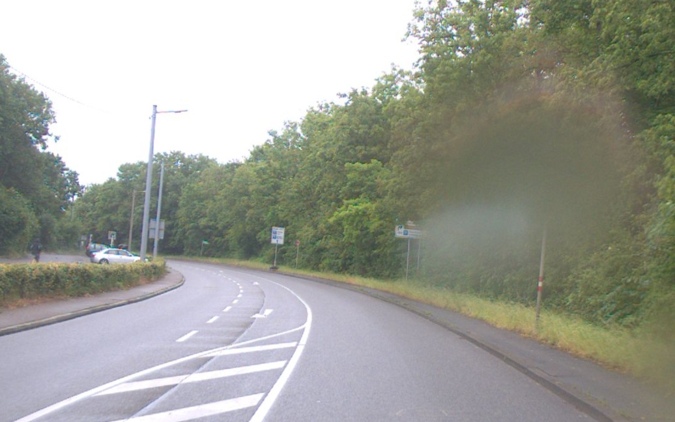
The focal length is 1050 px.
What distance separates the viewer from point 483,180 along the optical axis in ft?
119

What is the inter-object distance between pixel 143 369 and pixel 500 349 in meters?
6.36

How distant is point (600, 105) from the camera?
27.0m

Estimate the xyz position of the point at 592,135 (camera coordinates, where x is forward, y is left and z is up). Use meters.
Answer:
(29.83, -7.31, 2.06)

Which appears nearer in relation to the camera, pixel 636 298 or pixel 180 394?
pixel 180 394

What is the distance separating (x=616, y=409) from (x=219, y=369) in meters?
6.77

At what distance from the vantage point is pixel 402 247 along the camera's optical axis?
62445 millimetres

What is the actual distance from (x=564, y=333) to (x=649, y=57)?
10.3m

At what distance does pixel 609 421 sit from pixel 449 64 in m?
38.2

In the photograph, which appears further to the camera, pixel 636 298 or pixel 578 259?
pixel 578 259

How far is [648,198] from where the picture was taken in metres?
26.3

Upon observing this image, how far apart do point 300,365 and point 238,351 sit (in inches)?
93.3

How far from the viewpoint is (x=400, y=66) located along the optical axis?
8036 centimetres

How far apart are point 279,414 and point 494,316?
17368 millimetres

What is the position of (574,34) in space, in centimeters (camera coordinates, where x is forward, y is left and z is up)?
(3265, -740, 525)

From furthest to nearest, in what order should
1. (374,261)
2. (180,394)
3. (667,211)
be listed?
(374,261) > (667,211) > (180,394)

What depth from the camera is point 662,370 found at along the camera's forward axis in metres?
13.1

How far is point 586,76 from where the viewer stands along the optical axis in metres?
26.8

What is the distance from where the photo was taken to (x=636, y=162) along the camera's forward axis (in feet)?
85.2

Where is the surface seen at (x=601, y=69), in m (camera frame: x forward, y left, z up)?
(26.82, -6.79, 3.47)

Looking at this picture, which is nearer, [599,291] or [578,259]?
[599,291]

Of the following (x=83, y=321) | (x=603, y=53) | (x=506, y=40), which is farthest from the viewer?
(x=506, y=40)

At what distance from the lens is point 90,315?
26957 millimetres
